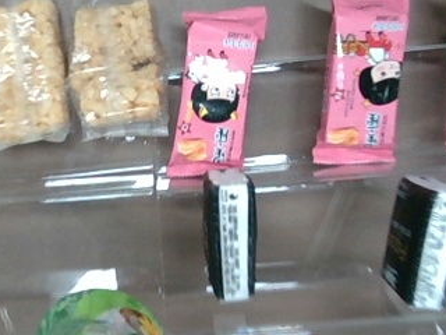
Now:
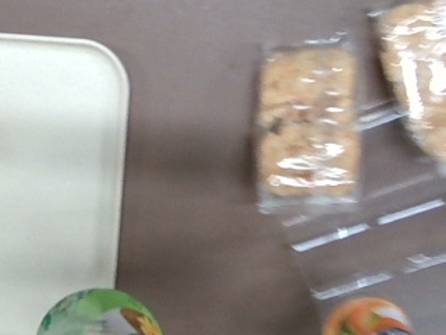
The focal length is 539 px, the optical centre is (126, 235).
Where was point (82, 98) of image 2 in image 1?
out of view
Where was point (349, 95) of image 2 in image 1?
out of view
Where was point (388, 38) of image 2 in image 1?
out of view
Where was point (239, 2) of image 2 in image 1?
out of view
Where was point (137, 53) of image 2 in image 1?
out of view
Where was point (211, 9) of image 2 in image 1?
out of view
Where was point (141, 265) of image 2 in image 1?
out of view
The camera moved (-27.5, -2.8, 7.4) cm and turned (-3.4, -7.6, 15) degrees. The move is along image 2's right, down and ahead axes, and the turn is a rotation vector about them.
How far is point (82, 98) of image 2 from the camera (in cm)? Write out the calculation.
Same point in image 1: out of view, so can't triangulate
Depth by eye ≈ 39.7 cm
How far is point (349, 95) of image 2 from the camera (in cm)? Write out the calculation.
Same point in image 1: out of view, so can't triangulate
Depth by eye ≈ 35.0 cm
